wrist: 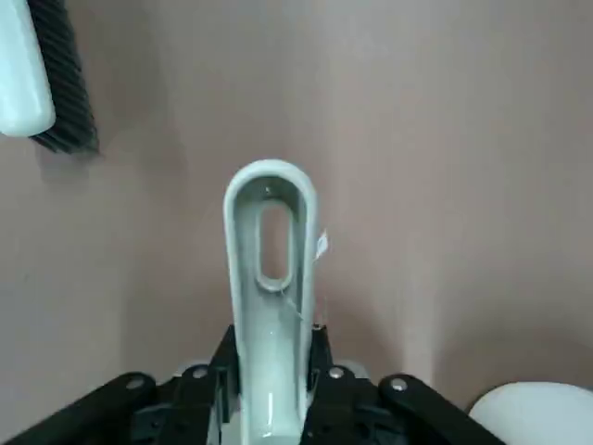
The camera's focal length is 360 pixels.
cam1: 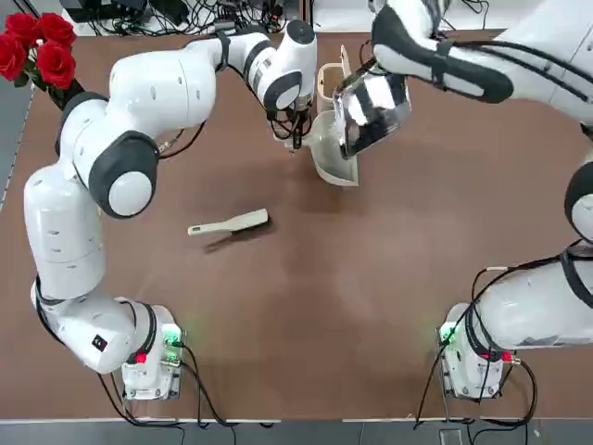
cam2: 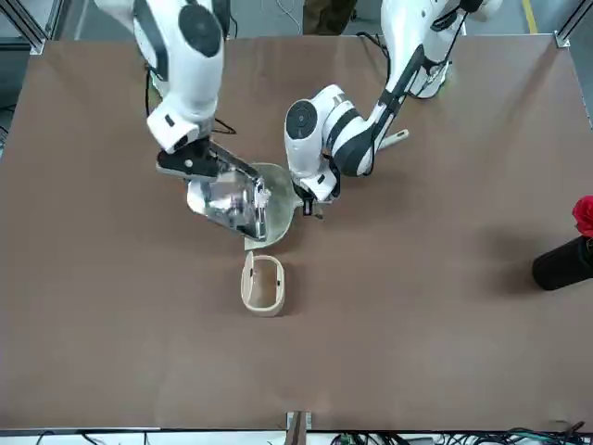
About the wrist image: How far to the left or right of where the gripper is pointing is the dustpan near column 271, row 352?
Left: 0.2 centimeters
